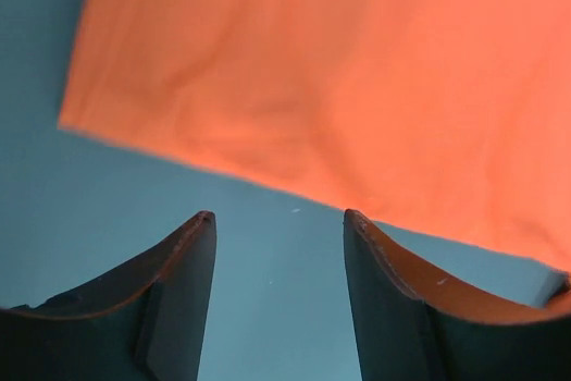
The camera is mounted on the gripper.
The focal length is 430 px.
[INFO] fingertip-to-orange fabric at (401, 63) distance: 12 centimeters.
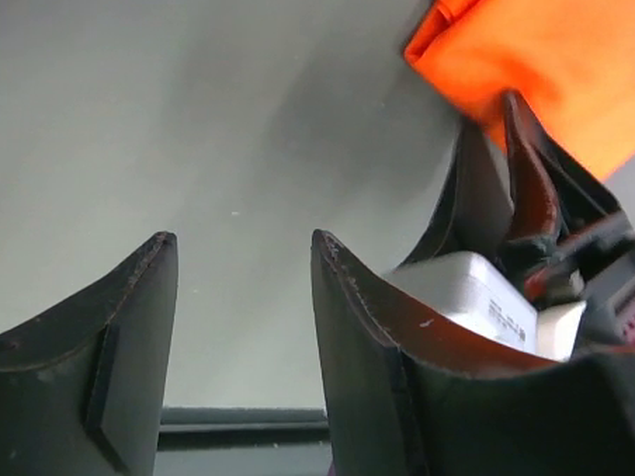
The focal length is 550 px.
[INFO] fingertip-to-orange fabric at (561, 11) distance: 21 centimeters.
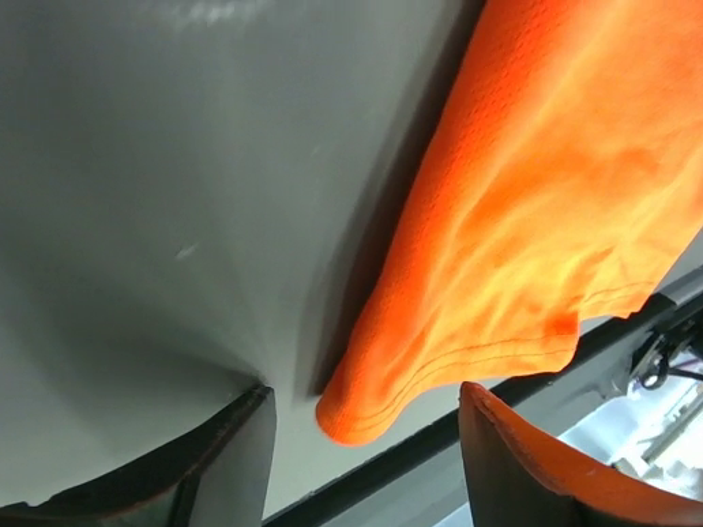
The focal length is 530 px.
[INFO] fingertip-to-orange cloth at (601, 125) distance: 10 centimeters.
